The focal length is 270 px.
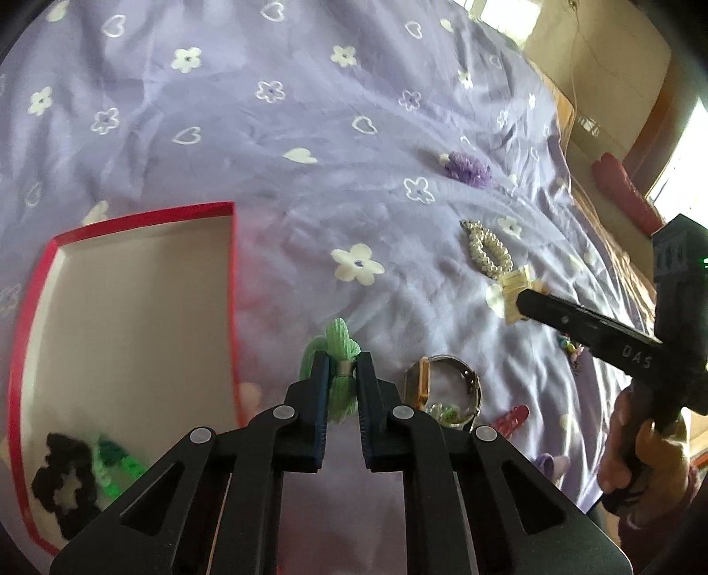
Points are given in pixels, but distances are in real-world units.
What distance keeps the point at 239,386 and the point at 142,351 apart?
77 mm

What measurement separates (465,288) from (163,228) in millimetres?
279

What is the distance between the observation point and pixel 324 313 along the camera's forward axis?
0.643ft

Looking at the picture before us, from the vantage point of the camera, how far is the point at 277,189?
24.7 centimetres

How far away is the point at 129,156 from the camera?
0.740ft

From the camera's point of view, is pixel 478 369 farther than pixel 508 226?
No

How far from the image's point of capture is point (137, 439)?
11.7 centimetres

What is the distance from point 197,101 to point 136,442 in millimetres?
391

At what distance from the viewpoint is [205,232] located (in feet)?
0.678

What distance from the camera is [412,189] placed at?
298 mm

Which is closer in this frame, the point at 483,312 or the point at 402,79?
the point at 483,312

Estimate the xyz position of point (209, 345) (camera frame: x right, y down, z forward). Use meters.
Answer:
(-0.088, 0.036, 0.164)

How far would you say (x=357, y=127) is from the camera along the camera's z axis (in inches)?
13.56

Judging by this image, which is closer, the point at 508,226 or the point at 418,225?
the point at 418,225

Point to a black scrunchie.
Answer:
(66, 487)

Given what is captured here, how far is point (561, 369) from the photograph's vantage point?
0.669 ft

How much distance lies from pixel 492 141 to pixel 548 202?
0.216 meters

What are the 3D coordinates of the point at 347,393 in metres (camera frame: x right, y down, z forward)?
(0.003, 0.046, 0.116)
